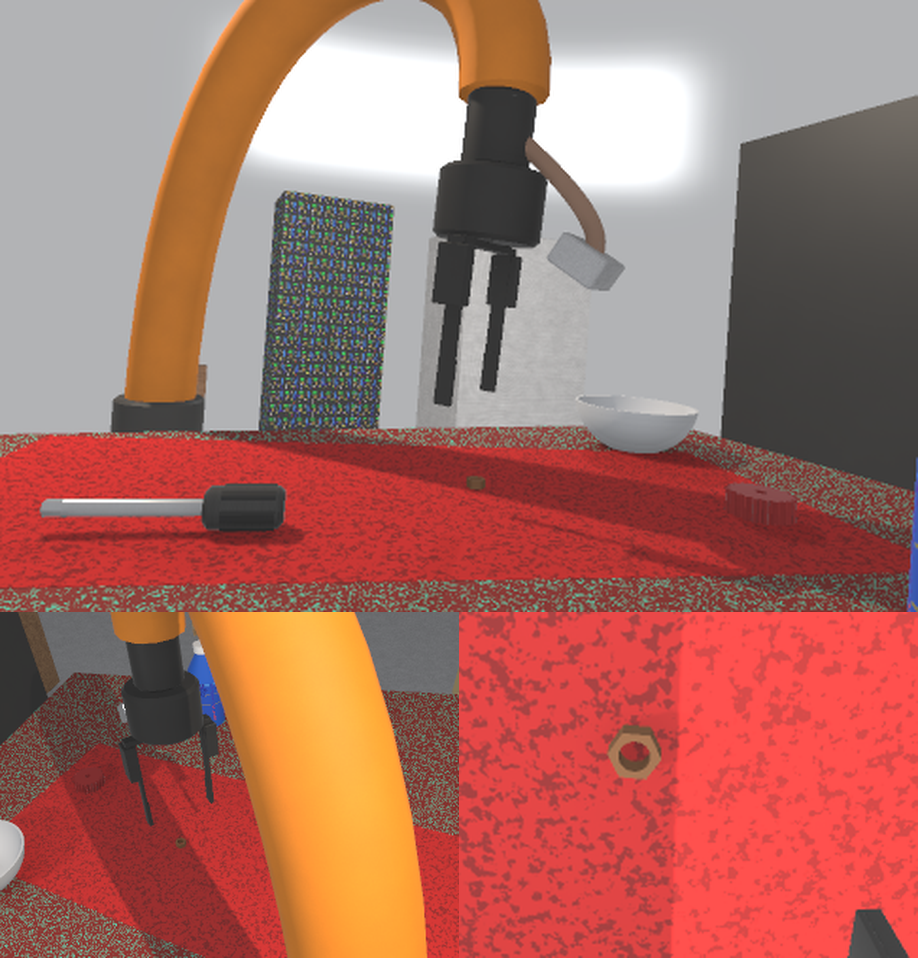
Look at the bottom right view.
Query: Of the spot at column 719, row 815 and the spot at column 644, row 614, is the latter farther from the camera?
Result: No
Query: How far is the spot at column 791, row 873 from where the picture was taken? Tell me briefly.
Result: Depth: 19.9 cm.
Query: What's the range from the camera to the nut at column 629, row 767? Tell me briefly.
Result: 17.6 cm from the camera.
